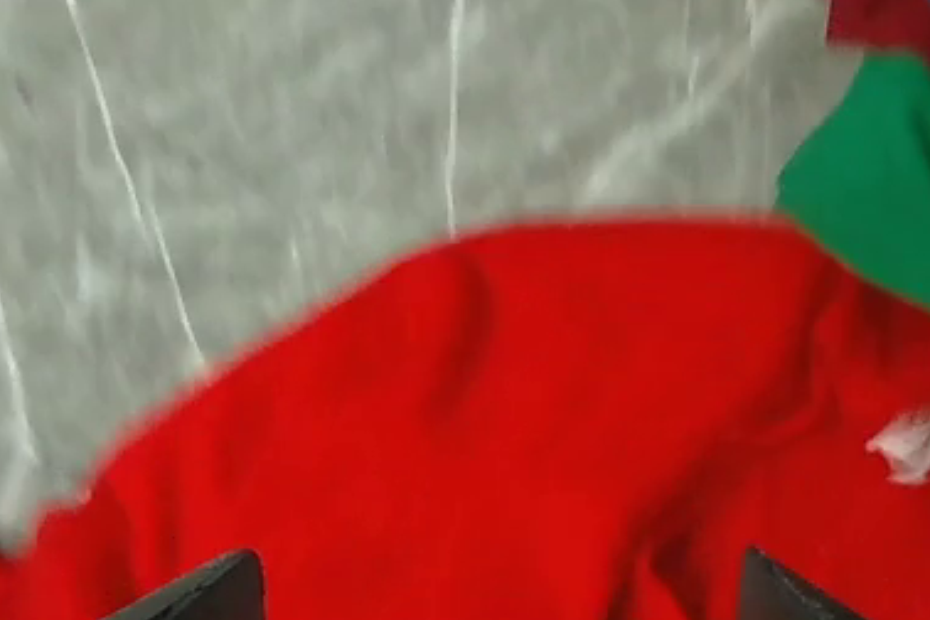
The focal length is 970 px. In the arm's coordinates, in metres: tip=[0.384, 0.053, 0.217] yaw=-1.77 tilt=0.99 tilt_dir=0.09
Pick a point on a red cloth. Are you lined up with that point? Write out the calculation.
Red cloth: at (500, 473)
Going straight down, the gripper lands at: (750, 538)
Error right in the picture ≈ -0.088 m
Error up in the picture ≈ 0.023 m
Picture right, in the arm's axes = (cos(yaw), sin(yaw)) = (cos(-1.77), sin(-1.77)) = (-0.198, -0.980)
Picture up, in the arm's axes = (-sin(yaw), cos(yaw)) = (0.980, -0.198)
Move = error right × picture right + error up × picture up = -0.088 × (-0.198, -0.980) + 0.023 × (0.980, -0.198) = (0.040, 0.082) m
New position = tip + move = (0.384, 0.053) + (0.040, 0.082) = (0.424, 0.135) m
Distance to move = √(0.040² + 0.082²) = 0.091 m
Lined up (within 0.02 m)? 0.091 ≥ 0.02, so no
